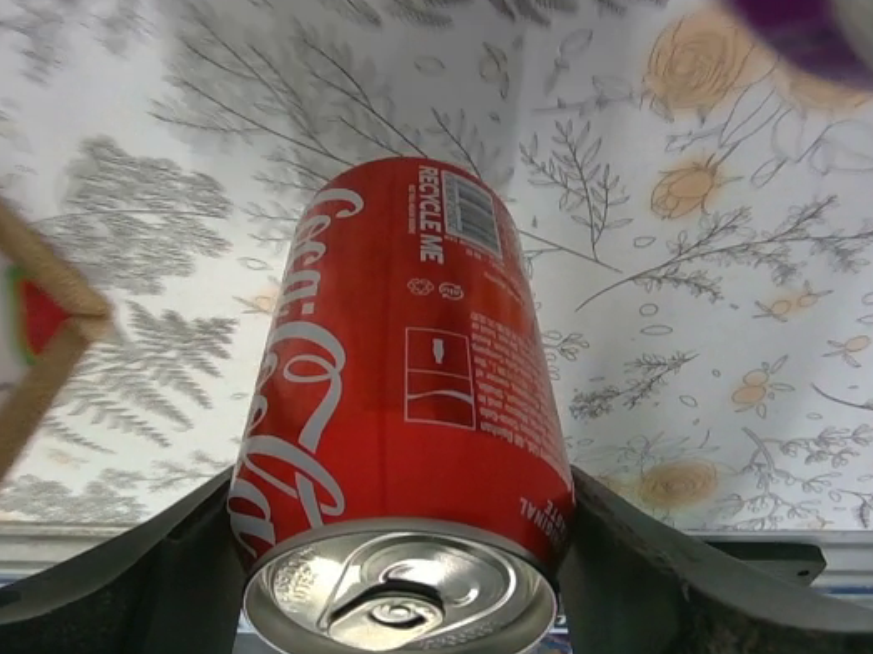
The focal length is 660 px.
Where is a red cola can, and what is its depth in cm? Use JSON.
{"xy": [403, 501], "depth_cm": 9.8}
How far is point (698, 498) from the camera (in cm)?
32.4
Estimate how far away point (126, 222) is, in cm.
21.7
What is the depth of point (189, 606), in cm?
10.0
